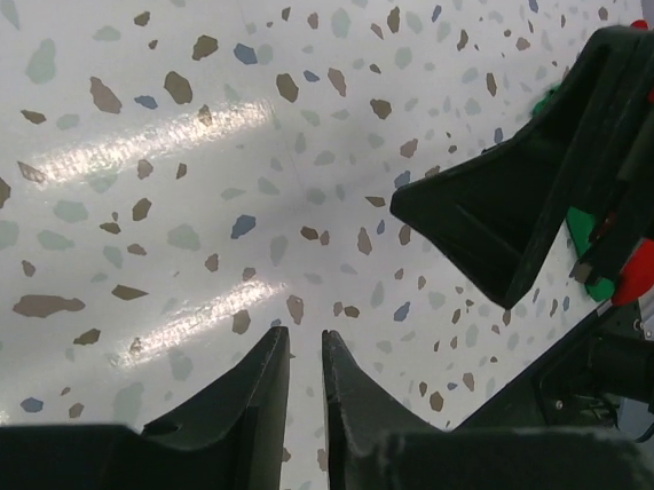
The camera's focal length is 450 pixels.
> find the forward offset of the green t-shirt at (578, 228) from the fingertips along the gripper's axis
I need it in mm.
Looks like 247 millimetres.
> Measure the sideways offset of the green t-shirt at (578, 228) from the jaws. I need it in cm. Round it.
Best guess: 27 centimetres to the right.
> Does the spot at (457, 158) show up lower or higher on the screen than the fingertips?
In the photo, the spot at (457, 158) appears higher than the fingertips.
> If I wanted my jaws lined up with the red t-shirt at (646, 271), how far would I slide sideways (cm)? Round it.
Should be 32 centimetres to the right.
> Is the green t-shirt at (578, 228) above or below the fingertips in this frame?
The green t-shirt at (578, 228) appears above the fingertips in the frame.
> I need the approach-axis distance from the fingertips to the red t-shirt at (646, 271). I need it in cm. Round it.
That'd be 20 centimetres.
